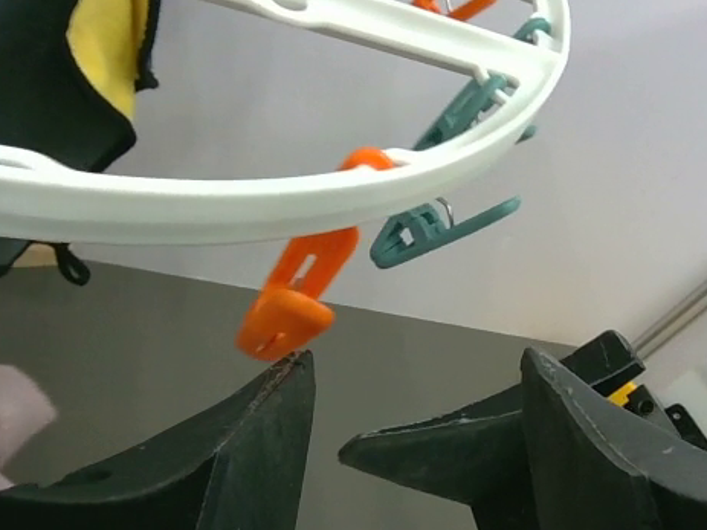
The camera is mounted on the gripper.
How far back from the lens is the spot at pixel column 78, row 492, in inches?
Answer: 2.6 in.
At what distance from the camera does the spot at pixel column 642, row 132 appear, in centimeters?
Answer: 66.9 cm.
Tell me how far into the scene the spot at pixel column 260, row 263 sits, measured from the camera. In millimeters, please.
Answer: 714 mm.
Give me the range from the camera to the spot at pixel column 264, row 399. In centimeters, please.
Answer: 11.0 cm.
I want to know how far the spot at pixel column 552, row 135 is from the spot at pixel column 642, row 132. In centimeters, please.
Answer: 11.8 cm.
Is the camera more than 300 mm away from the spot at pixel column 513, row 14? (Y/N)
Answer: Y.
